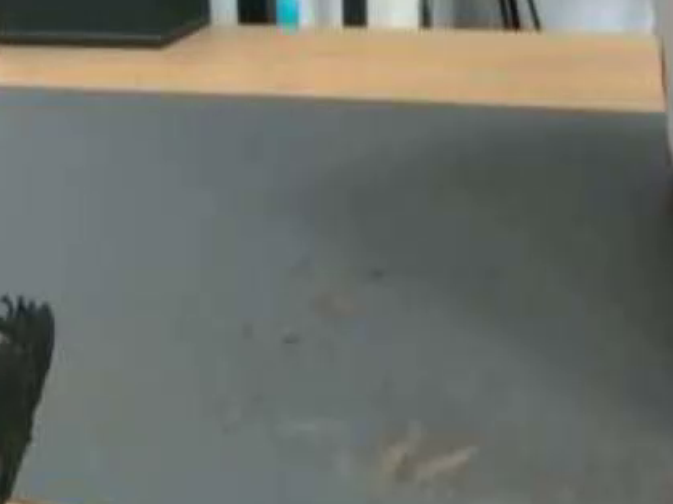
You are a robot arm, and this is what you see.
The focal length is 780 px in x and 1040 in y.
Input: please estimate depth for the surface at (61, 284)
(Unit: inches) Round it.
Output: That's 14 in.
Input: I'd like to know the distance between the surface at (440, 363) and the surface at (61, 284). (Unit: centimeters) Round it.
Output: approx 18 cm
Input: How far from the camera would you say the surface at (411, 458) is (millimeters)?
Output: Roughly 260 mm from the viewpoint.
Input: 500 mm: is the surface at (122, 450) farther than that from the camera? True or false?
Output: False.
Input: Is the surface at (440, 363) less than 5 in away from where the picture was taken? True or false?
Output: False.
